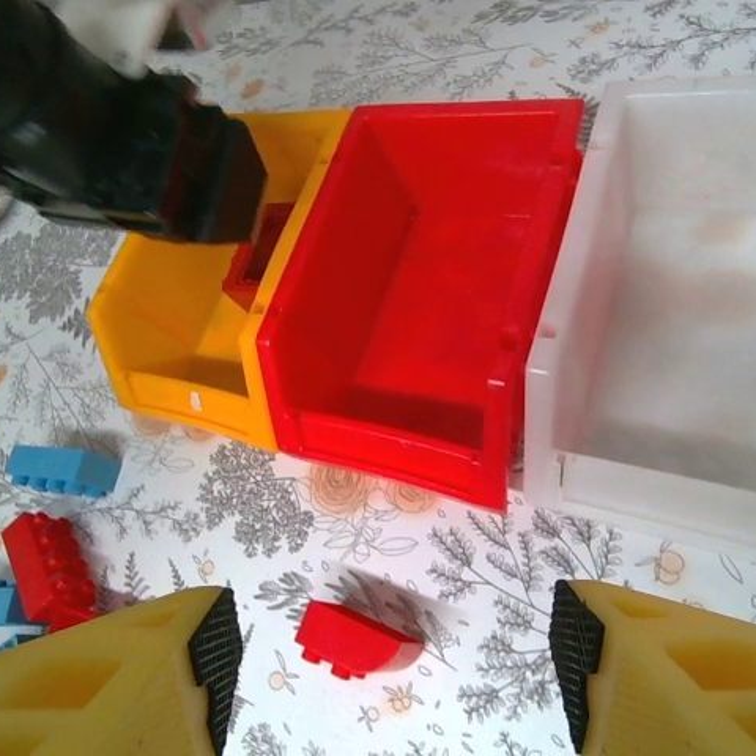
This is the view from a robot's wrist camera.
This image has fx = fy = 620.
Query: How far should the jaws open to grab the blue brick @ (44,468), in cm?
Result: 3 cm.
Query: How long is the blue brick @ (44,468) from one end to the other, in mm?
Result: 70 mm.
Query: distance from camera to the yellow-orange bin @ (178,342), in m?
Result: 0.39 m.
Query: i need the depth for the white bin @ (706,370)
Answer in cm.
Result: 28 cm.
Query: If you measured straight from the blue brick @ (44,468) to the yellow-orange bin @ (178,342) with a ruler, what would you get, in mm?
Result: 110 mm.
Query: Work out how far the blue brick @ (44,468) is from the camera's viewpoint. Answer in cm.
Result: 37 cm.
